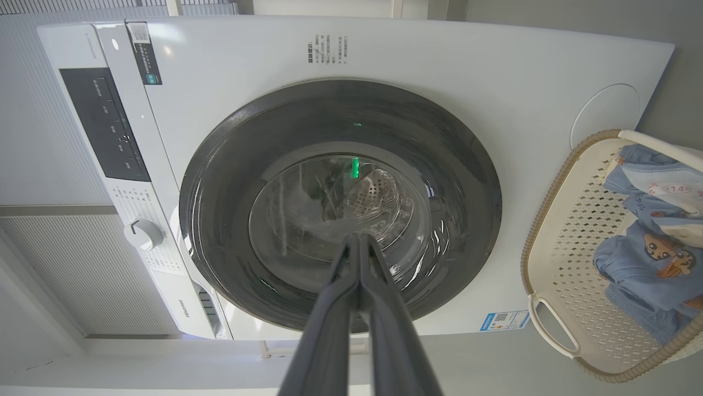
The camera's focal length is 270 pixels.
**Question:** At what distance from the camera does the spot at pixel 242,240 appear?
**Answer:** roughly 419 millimetres

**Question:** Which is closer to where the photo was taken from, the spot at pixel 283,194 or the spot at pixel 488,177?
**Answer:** the spot at pixel 488,177

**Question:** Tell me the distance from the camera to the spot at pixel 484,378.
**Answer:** roughly 815 millimetres

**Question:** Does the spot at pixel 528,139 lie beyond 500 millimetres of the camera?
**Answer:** no

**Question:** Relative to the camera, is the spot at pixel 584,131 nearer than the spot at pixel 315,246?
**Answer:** yes

